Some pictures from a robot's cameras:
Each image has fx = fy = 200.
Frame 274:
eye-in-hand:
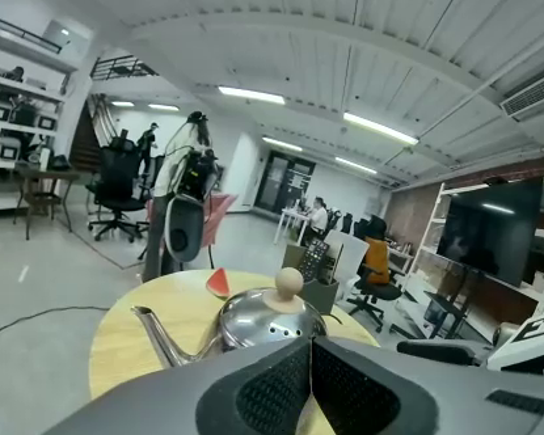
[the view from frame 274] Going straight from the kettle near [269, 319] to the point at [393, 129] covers 3.23 m.
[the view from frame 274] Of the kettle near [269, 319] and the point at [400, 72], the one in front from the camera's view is the kettle near [269, 319].
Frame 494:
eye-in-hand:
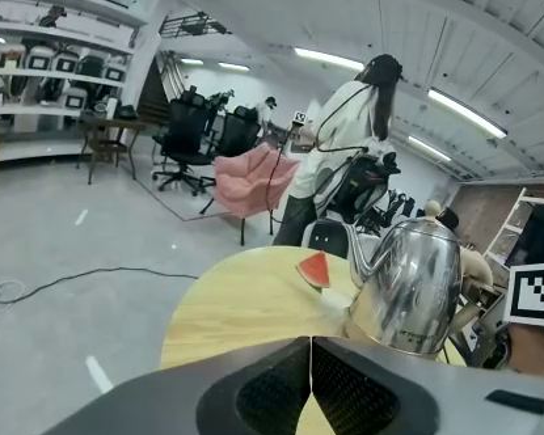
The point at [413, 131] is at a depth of 4.10 m.
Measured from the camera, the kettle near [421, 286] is 0.17 m away.
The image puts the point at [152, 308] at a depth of 0.98 m.
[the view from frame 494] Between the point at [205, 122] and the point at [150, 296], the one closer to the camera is the point at [150, 296].
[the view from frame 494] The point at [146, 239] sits 1.44 m from the camera.
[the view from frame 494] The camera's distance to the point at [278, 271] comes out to 0.39 m.
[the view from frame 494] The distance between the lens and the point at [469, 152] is 3.18 m.
